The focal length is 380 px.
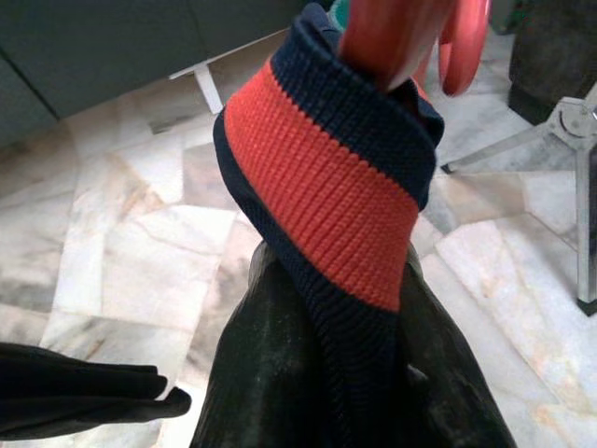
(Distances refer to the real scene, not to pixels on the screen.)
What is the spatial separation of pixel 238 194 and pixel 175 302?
0.828 metres

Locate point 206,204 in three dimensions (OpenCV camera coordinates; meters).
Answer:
(-0.245, -0.046, 0.963)

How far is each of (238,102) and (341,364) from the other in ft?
0.153

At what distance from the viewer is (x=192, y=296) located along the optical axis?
833mm

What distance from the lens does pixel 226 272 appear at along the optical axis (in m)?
0.856

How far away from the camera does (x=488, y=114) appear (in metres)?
1.020

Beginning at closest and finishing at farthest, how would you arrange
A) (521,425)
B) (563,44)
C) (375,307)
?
(375,307), (521,425), (563,44)

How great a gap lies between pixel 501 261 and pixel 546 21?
53.6 centimetres

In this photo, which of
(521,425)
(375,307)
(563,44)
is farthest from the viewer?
(563,44)

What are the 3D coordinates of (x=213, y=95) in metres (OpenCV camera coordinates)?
(-0.257, -0.366, 1.078)

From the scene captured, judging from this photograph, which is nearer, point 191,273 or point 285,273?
point 285,273

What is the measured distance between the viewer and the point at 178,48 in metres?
0.869

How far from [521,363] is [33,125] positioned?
114.5 cm

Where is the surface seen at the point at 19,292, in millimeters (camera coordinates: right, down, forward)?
(-675, 166, 888)

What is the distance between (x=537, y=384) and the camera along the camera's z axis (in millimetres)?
675

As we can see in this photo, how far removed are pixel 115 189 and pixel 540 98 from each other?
1121mm

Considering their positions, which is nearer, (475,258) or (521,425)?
(521,425)

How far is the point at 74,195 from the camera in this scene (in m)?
1.034

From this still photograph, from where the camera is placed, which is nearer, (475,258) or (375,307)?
(375,307)

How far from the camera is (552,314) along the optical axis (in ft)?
2.417

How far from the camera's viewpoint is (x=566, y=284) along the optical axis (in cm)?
76.4

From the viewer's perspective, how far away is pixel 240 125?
64 millimetres

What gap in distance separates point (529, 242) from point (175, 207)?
2.764 ft
